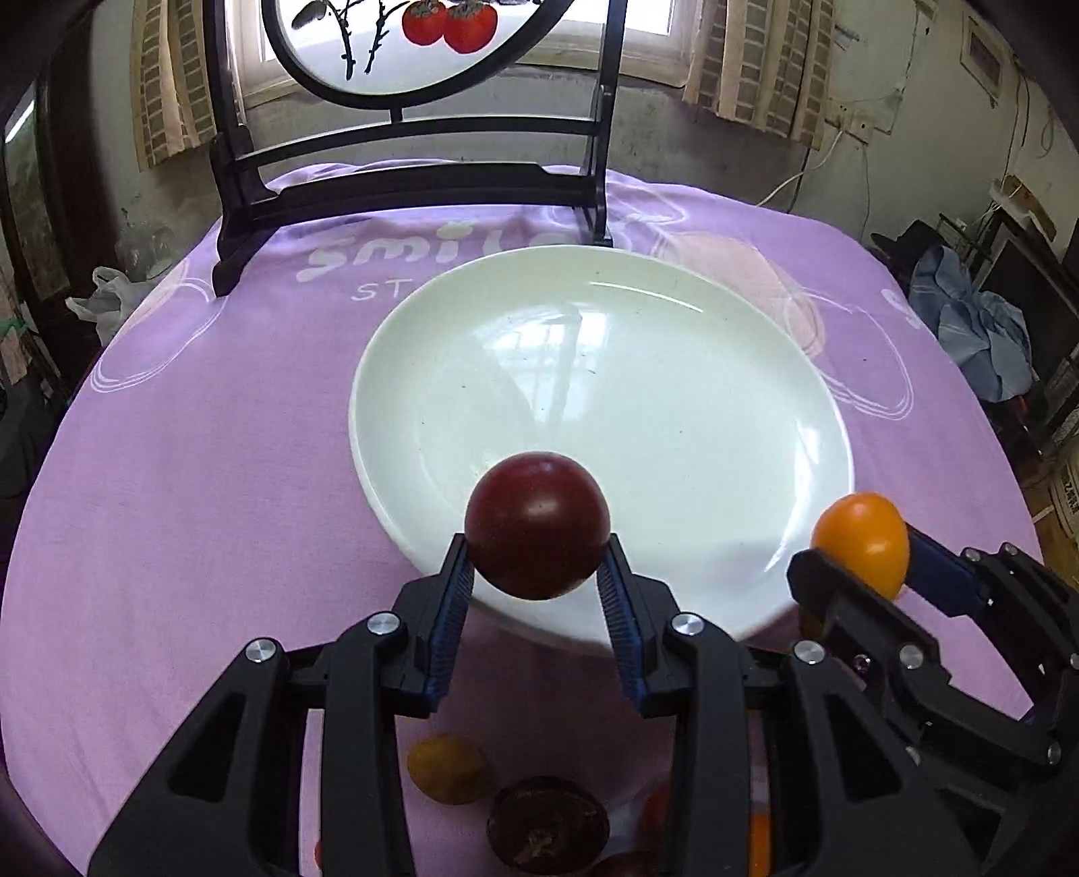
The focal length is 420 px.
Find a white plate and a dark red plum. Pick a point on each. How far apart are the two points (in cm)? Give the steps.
White plate: at (648, 378), depth ≈ 22.9 cm
Dark red plum: at (538, 525), depth ≈ 9.8 cm
Gap in the image plane ≈ 8.6 cm
Depth gap = 22.9 - 9.8 = 13.1 cm
Total distance = sqrt(gap in the image plane^2 + depth gap^2) = sqrt(8.6^2 + 13.1^2) = 15.7 cm
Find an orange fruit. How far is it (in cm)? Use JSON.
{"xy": [862, 544], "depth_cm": 8.5}
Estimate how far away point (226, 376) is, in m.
0.21
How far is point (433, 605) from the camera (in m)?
0.09
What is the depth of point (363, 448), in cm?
15.5
